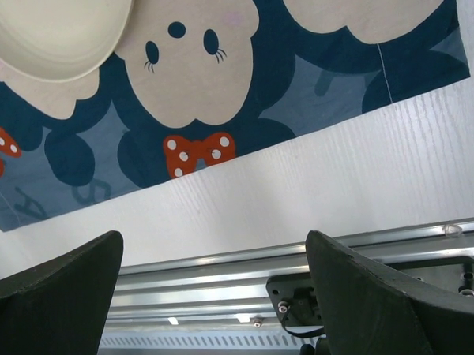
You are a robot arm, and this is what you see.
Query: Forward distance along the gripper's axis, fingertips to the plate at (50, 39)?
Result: 22.1 centimeters
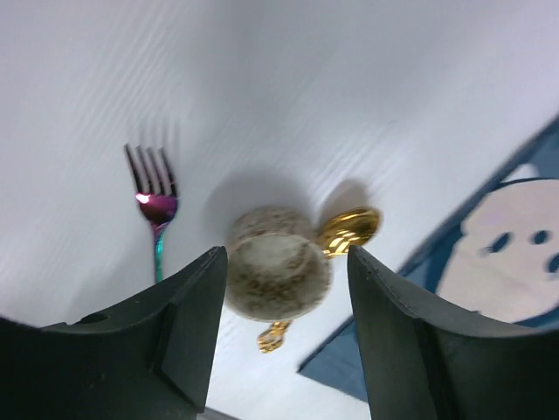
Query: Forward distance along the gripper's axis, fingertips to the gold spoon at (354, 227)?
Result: 5.5 centimeters
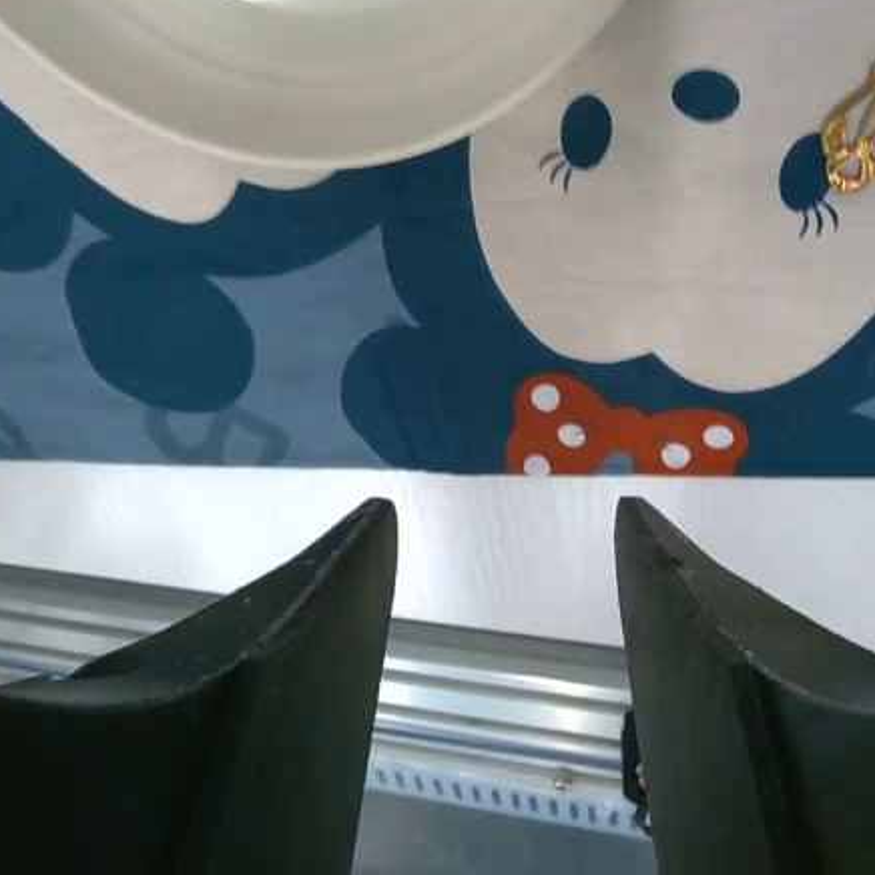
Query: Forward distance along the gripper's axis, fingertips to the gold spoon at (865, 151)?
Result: 8.8 centimeters
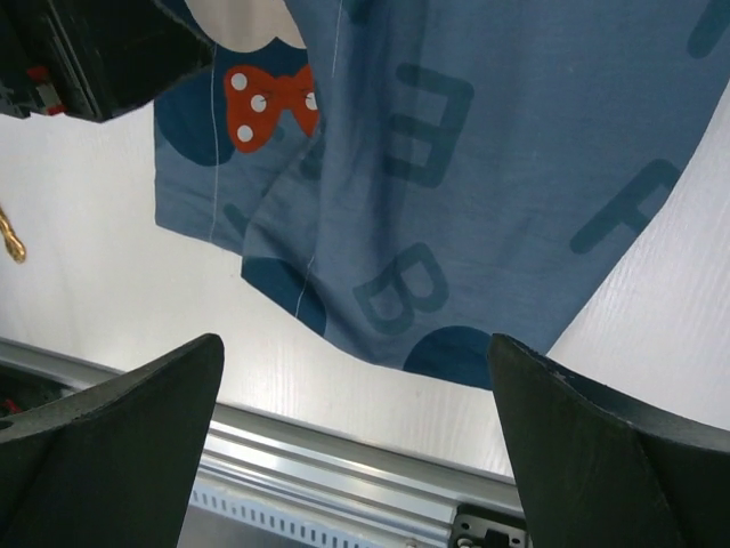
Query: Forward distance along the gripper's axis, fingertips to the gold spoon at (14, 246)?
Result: 19.4 centimeters
